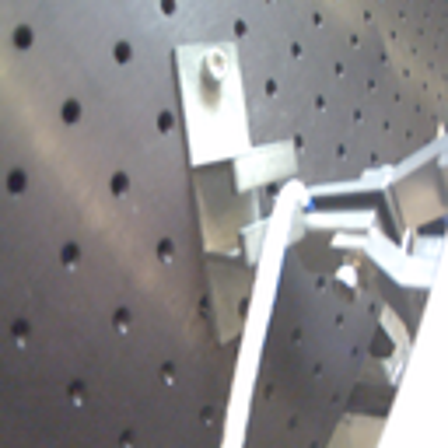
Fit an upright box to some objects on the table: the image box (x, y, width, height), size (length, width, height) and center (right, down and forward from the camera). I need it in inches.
1. metal bracket: [175, 42, 123, 301], [3.4, 1.2, 1.1], [0.3, -0.4, 5.3] in

